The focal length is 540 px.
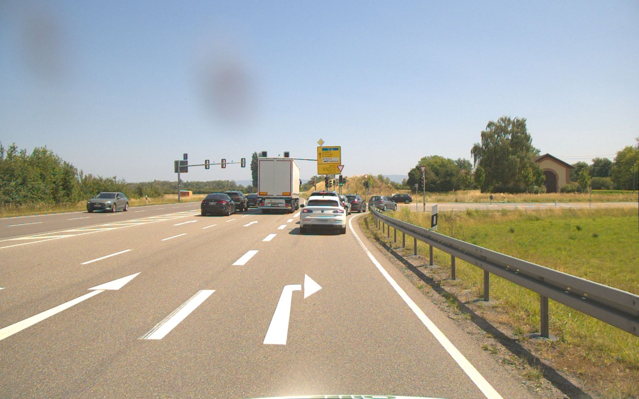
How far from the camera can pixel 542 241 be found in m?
34.9

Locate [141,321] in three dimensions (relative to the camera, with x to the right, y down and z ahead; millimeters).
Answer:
(-2228, 1455, 6532)

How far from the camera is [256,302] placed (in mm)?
7588

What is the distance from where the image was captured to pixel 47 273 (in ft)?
33.7

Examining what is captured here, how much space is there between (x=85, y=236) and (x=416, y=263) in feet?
40.0

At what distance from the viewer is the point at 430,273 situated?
1079 cm

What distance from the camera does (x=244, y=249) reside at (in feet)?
48.9

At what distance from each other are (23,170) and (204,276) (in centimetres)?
3549

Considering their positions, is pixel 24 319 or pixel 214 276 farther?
pixel 214 276

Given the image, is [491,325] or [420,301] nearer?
[491,325]

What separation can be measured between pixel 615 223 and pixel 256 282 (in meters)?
48.5

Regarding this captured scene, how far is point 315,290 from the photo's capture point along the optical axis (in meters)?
8.61

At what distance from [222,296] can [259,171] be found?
3147 cm

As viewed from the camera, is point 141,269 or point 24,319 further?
point 141,269

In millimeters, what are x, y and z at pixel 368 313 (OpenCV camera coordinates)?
(574, 1451, 6967)

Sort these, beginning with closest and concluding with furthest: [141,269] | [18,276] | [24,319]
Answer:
[24,319], [18,276], [141,269]

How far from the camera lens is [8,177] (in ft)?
117

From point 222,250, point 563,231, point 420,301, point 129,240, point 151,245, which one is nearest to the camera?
point 420,301

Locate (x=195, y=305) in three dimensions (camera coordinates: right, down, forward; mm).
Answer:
(-1758, 1419, 7335)

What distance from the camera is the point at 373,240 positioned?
18485mm

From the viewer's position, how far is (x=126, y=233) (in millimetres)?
20141

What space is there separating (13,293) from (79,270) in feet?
8.75

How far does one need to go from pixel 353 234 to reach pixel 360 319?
13842 millimetres
